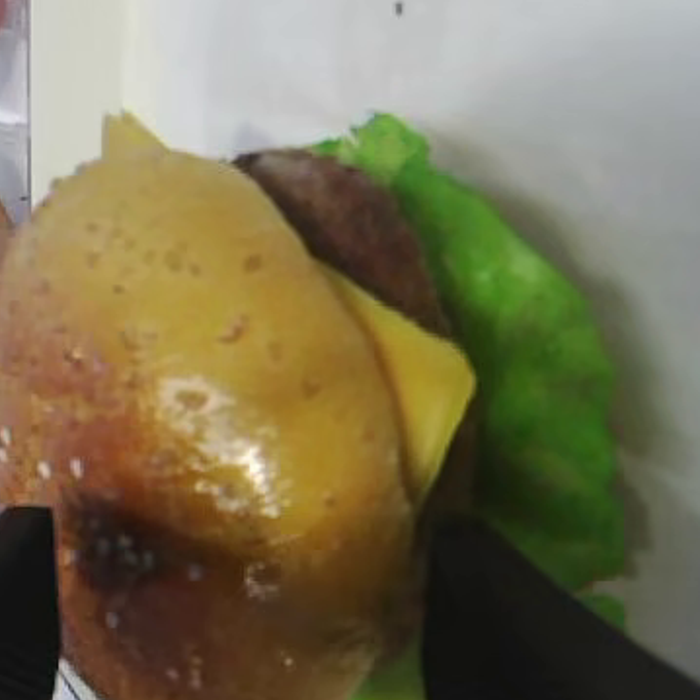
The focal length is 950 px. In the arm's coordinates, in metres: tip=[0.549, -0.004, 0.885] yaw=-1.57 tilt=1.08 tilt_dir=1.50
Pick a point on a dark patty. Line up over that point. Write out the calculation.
Dark patty: at (348, 219)
Where the gripper would land: (251, 559)
Error right in the picture ≈ -0.017 m (measured in the arm's xy plane; from this camera angle, the point appears right of the landing spot)
Error up in the picture ≈ 0.040 m
Picture right, in the arm's axes = (cos(yaw), sin(yaw)) = (cos(-1.57), sin(-1.57)) = (0.001, -1.000)
Picture up, in the arm's axes = (-sin(yaw), cos(yaw)) = (1.000, 0.001)
Move = error right · picture right + error up · picture up = -0.017 · (0.001, -1.000) + 0.040 · (1.000, 0.001) = (0.040, 0.017) m
Goal = tip + move = (0.549, -0.004) + (0.040, 0.017) = (0.589, 0.013) m
Distance to move = √(0.040² + 0.017²) = 0.043 m
Lined up before the move (within 0.02 m)? 0.043 ≥ 0.02, so no
